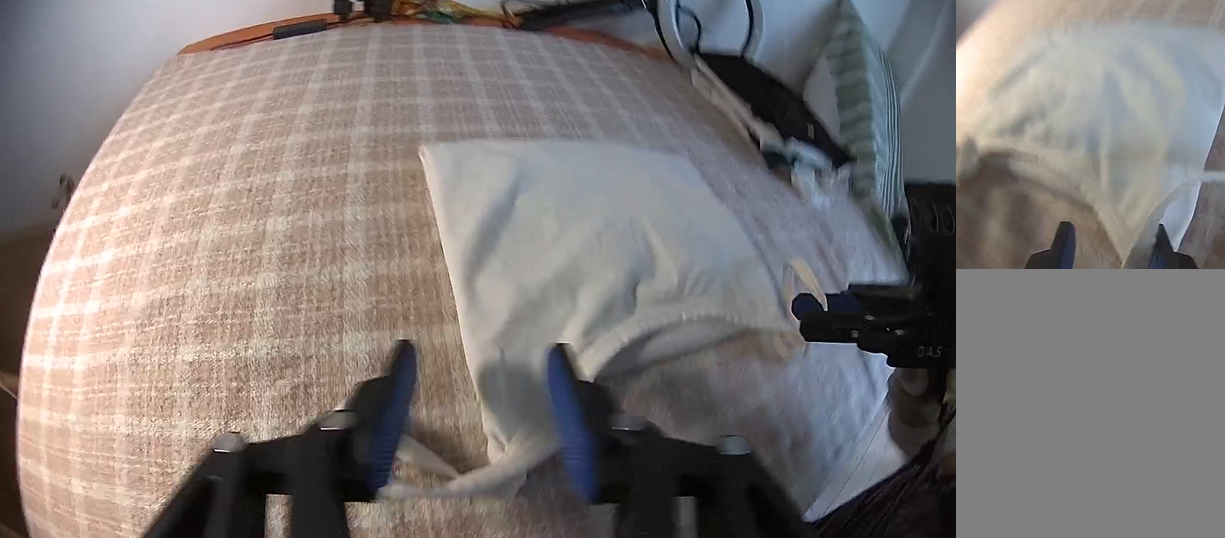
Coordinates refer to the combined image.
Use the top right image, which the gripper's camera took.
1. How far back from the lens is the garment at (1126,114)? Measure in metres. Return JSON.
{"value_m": 0.185}
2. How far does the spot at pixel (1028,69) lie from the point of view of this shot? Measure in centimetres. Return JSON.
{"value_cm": 28.4}
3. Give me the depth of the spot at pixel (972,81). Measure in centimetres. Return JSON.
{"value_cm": 35.9}
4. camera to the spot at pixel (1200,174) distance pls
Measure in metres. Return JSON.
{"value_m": 0.135}
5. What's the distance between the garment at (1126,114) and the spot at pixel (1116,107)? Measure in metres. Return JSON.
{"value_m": 0.011}
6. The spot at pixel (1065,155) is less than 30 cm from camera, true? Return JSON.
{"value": true}
